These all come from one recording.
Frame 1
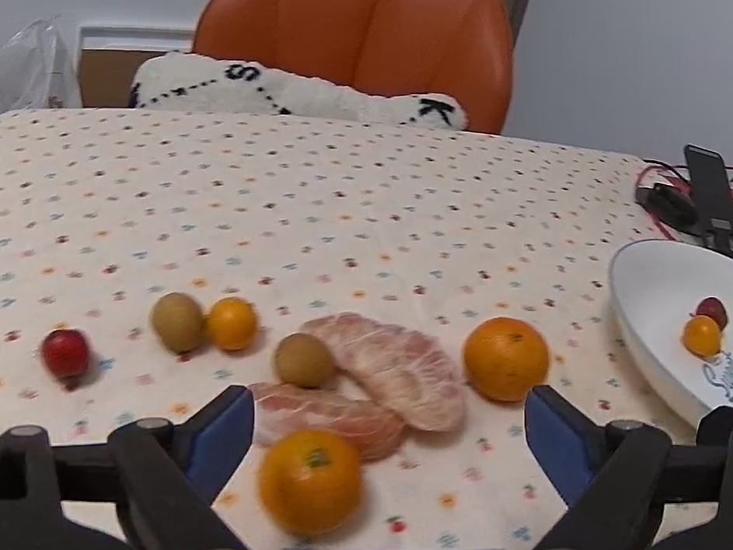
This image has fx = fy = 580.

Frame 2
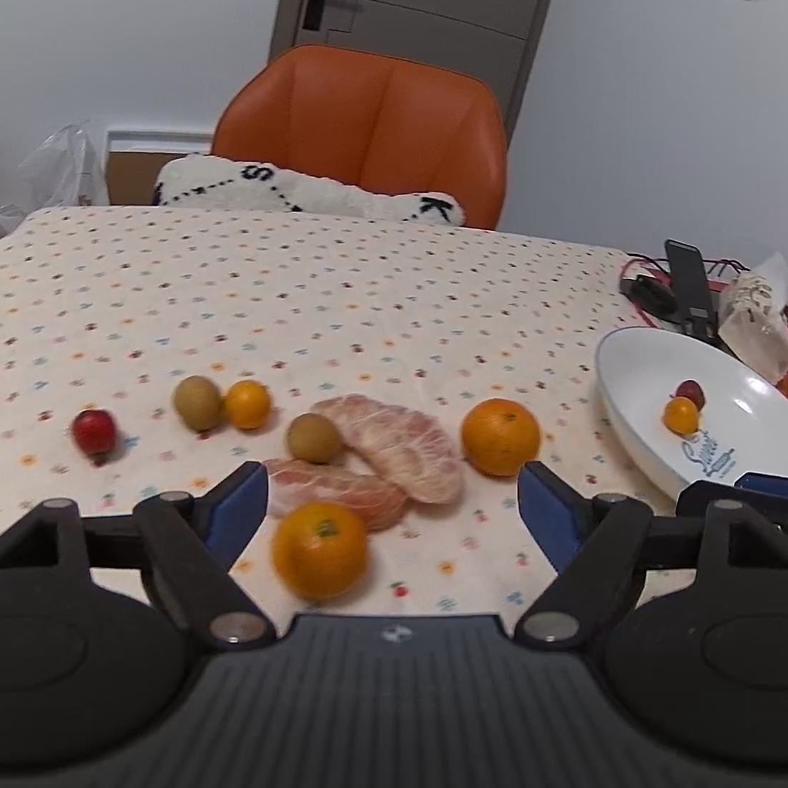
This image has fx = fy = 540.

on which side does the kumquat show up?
left
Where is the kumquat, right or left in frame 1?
left
